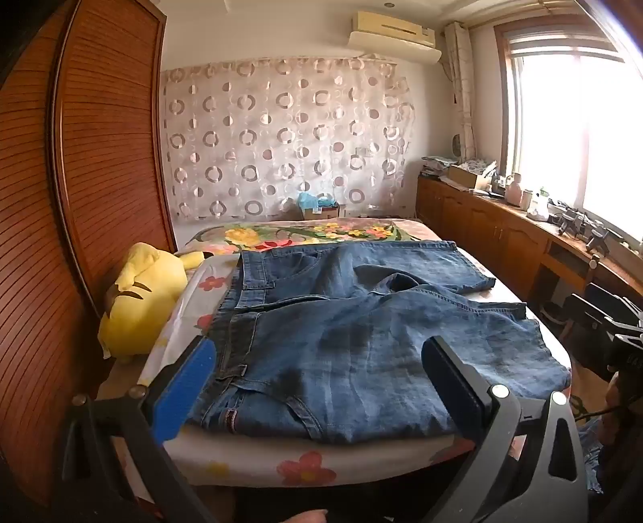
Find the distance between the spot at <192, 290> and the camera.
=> Approximately 43.4 cm.
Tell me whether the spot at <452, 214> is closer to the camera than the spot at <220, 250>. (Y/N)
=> N.
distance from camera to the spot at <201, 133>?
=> Approximately 170.4 cm.
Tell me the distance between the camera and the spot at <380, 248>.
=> Approximately 56.5 cm.
